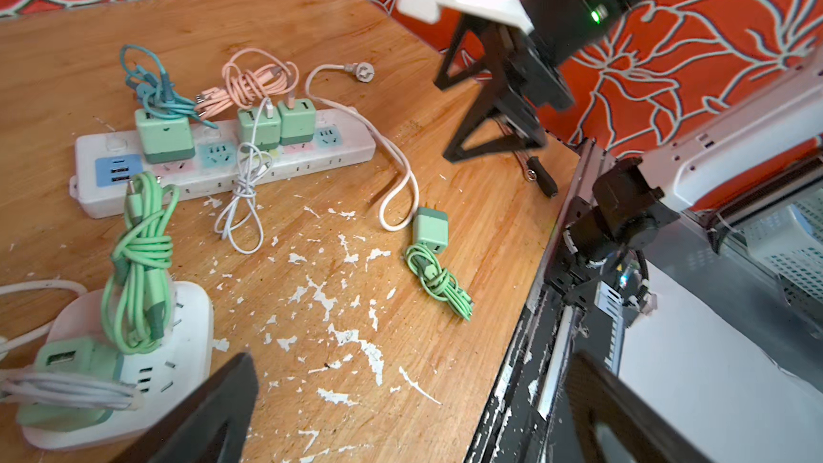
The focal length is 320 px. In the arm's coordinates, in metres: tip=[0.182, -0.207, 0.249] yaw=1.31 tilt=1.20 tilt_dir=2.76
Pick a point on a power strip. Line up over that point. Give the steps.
Power strip: at (347, 152)
Spot straight below the gripper: (321, 445)
Error right in the picture ≈ -0.019 m (measured in the arm's xy plane; from this camera angle, the point appears right of the landing spot)
Error up in the picture ≈ 0.287 m
Picture right, in the arm's axes = (cos(yaw), sin(yaw)) = (cos(1.31), sin(1.31)) = (0.258, 0.966)
Picture up, in the arm's axes = (-sin(yaw), cos(yaw)) = (-0.966, 0.258)
Move = error right × picture right + error up × picture up = -0.019 × (0.258, 0.966) + 0.287 × (-0.966, 0.258) = (-0.282, 0.056) m
Target = tip + move = (0.182, -0.207) + (-0.282, 0.056) = (-0.100, -0.151) m
Distance to move = √((-0.282)² + 0.056²) = 0.288 m
Lined up already (within 0.02 m)? 0.288 ≥ 0.02, so no
